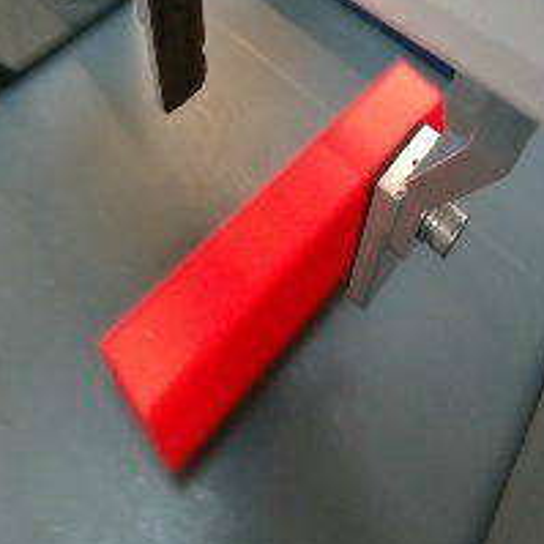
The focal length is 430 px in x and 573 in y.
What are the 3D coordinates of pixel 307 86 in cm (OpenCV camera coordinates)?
(1.9, -7.5, 22.7)

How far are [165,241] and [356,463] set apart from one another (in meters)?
0.100

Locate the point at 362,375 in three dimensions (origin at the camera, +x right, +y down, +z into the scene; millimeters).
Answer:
(34, 29, 165)

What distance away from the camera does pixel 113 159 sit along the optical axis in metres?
0.194

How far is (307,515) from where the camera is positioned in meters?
0.144

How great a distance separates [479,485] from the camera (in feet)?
0.506

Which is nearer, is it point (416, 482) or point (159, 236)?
point (416, 482)

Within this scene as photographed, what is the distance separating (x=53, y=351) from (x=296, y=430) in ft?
0.305

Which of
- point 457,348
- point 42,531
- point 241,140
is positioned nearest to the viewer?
point 42,531

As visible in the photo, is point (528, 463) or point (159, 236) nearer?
point (528, 463)

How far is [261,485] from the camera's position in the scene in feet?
0.478

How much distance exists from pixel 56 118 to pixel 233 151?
8.8 cm

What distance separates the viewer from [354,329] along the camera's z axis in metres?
0.173

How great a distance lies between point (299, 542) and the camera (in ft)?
0.460

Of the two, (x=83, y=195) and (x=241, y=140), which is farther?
(x=241, y=140)

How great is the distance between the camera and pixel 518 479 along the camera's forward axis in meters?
0.147

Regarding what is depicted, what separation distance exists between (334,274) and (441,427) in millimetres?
57

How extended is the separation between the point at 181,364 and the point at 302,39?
17.5cm

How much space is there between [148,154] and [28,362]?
8.7cm

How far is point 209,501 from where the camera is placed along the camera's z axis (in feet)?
0.465

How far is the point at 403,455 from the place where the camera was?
6.11 inches

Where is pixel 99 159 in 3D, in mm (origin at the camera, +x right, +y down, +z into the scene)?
(-80, -39, 193)

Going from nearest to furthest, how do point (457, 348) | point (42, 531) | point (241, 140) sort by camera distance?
point (42, 531) → point (457, 348) → point (241, 140)
